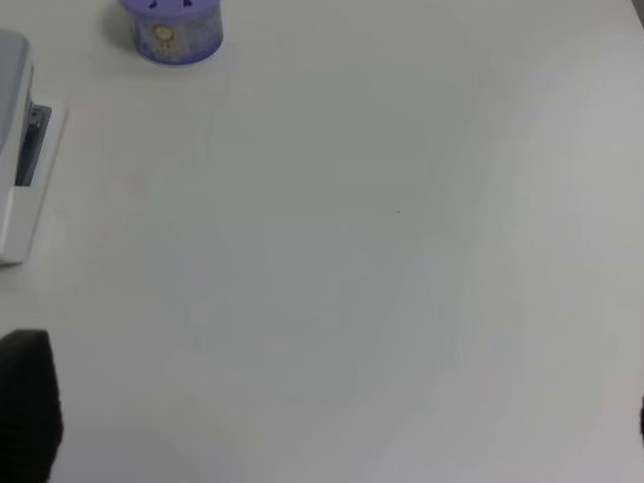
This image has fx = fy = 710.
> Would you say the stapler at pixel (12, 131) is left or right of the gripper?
Left.
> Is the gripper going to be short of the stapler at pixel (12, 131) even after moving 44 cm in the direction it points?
No.
